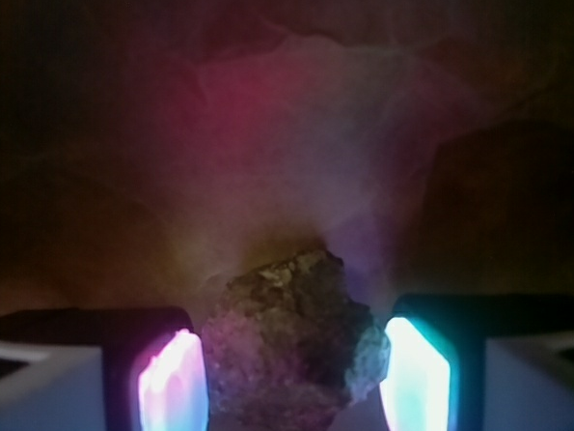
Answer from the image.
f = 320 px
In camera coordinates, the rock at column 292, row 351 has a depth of five centimetres.
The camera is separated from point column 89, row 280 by seven centimetres.
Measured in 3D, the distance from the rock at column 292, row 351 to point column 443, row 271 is four centimetres.
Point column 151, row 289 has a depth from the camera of eight centimetres.
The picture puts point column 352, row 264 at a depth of seven centimetres.
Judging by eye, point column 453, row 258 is seven centimetres from the camera.
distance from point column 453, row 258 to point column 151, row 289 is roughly seven centimetres
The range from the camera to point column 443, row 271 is seven centimetres.
